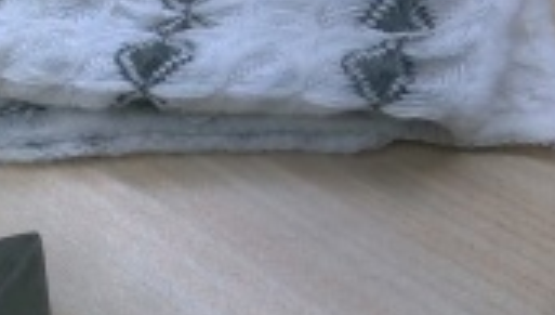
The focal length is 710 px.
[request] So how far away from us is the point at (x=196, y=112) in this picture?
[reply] Roughly 4.7 in
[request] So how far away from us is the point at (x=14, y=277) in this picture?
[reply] Roughly 3.1 in
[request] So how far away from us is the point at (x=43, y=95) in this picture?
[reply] Roughly 4.5 in
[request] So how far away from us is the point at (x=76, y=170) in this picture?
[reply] Roughly 4.7 in
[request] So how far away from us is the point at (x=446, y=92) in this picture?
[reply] Roughly 4.4 in
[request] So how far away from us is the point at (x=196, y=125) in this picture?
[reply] Roughly 4.8 in
